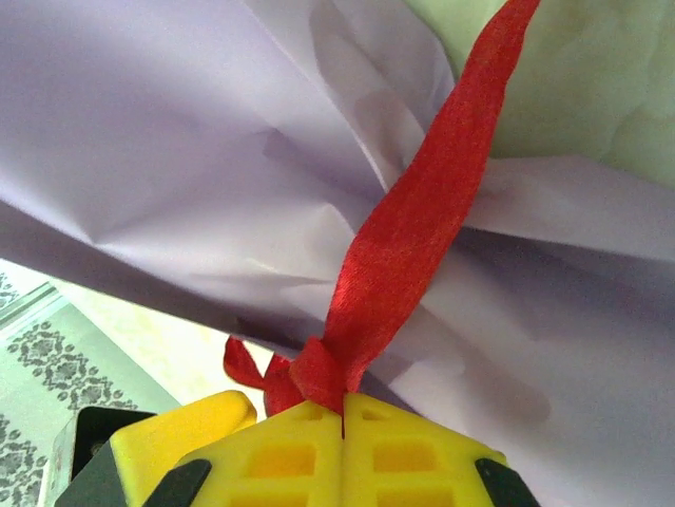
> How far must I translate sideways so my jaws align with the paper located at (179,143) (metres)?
Maybe 0.049 metres to the left.
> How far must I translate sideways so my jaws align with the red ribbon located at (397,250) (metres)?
Maybe 0.011 metres to the right.
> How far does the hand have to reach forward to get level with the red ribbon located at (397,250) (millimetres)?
Approximately 6 millimetres.
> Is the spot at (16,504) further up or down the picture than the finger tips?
The spot at (16,504) is further down in the picture.
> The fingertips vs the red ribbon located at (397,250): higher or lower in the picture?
The fingertips are lower in the picture.
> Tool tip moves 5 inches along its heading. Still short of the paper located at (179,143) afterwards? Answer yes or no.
no
